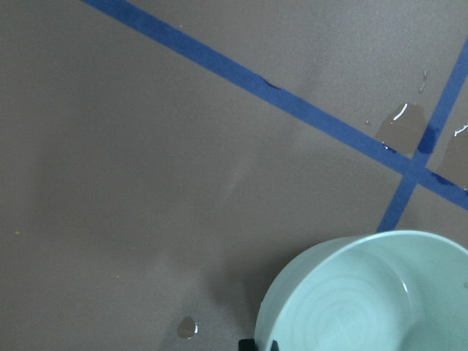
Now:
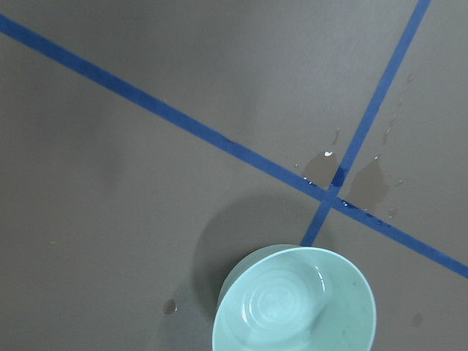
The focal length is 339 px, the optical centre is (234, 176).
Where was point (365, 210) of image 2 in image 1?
[464, 188]
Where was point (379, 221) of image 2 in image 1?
out of view
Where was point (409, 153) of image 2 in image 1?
out of view
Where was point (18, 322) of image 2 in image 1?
out of view
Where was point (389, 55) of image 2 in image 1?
out of view
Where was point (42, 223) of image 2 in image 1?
out of view
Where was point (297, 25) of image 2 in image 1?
out of view
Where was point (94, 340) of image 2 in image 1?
out of view
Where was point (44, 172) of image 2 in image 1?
out of view
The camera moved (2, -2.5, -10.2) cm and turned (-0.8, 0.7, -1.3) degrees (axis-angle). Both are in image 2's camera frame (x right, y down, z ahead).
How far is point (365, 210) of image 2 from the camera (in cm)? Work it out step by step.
Same point in image 1: (464, 188)
Lens distortion: small
Corrected for the turn = (464, 188) rotated by (0.8, -0.7, 1.3) degrees = (458, 188)
Parallax in x = 458 - 365 = 93 px
Pixels from centre = 458 - 234 = 224 px
Depth = (focal length · move right - pixels from centre · move ahead) / parallax = (339 · 2 - 224 · (-10.2)) / 93 = (678 - (-2284.8)) / 93 = 2962.8 / 93 = 31.9 cm
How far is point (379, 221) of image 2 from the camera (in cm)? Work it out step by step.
Same point in image 1: out of view, so can't triangulate
Depth ≈ 31.8 cm
